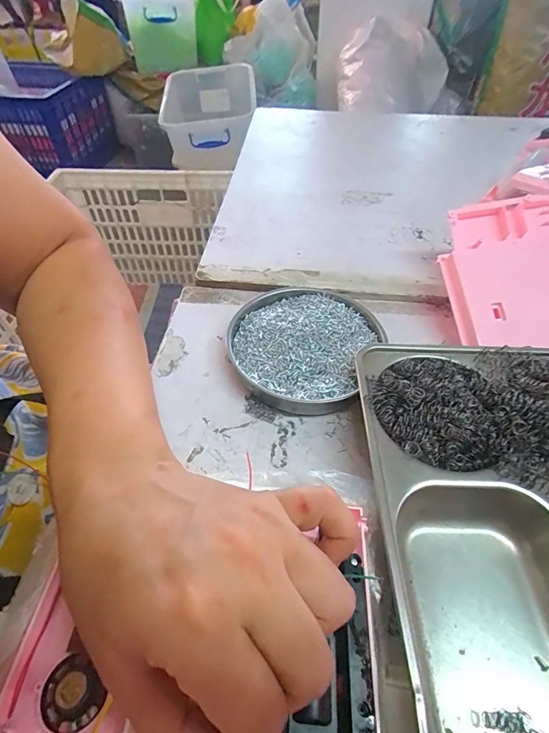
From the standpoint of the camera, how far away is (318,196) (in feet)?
1.844

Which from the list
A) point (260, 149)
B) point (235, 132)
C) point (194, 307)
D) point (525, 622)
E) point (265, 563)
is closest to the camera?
point (265, 563)

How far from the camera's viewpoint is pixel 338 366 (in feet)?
1.087

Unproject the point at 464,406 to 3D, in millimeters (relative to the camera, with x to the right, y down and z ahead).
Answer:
(126, 27, 262)

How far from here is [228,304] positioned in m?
0.406

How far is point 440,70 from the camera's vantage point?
1635mm

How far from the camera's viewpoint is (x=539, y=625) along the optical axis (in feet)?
0.732

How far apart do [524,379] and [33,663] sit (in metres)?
0.326

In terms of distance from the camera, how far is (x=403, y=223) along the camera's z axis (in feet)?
1.638

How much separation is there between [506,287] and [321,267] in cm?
19.6

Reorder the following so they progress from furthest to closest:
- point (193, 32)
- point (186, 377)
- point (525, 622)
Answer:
point (193, 32), point (186, 377), point (525, 622)

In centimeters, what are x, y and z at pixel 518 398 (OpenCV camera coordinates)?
(16.2, 2.1, 26.1)

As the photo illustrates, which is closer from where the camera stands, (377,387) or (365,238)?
(377,387)

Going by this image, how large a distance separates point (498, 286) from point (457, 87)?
1.692 metres

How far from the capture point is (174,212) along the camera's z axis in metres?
1.292

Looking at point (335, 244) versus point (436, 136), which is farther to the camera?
point (436, 136)

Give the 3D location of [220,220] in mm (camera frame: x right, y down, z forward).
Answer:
(-68, -184, 498)

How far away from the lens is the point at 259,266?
1.432ft

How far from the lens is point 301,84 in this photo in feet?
5.799

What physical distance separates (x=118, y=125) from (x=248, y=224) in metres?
2.178

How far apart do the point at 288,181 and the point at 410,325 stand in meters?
0.332

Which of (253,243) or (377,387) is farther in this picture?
(253,243)

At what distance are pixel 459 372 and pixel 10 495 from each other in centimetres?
33.9
